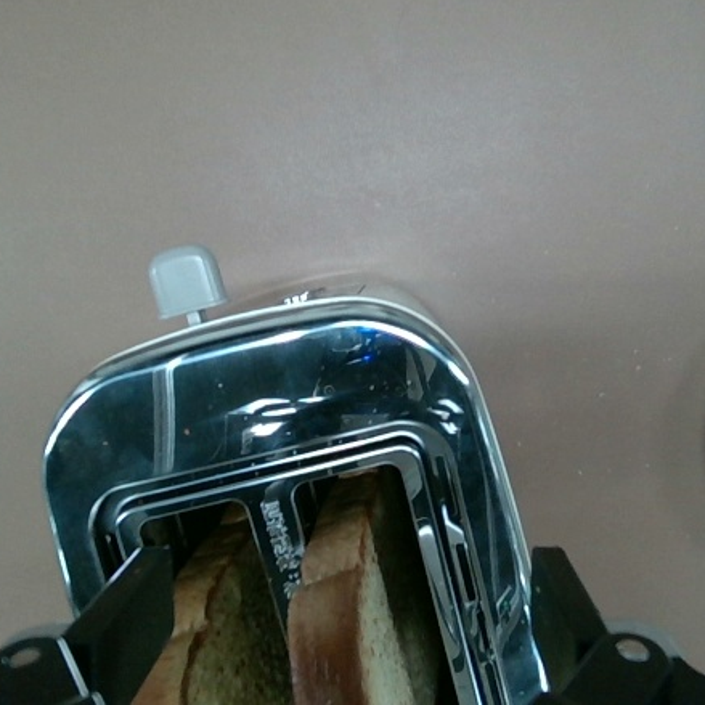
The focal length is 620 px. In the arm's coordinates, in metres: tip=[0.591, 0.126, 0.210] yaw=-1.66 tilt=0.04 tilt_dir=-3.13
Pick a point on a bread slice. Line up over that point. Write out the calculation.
Bread slice: pixel (363, 639)
Spot straight below the gripper: (361, 487)
Gap right in the image ~ 0.002 m
Gap up in the image ~ -0.027 m
Image right, in the arm's axes = (cos(yaw), sin(yaw)) = (cos(-1.66), sin(-1.66)) = (-0.089, -0.996)
Image up, in the arm's axes = (-sin(yaw), cos(yaw)) = (0.996, -0.089)
Move = gap right * image right + gap up * image up = 0.002 * (-0.089, -0.996) + (-0.027) * (0.996, -0.089) = (-0.027, 0.000) m
Target = tip + move = (0.591, 0.126) + (-0.027, 0.000) = (0.564, 0.126) m
Length of the move = sqrt((-0.027)**2 + 0.000**2) = 0.027 m
Lined up before the move (within 0.02 m)? 0.027 >= 0.02, so no
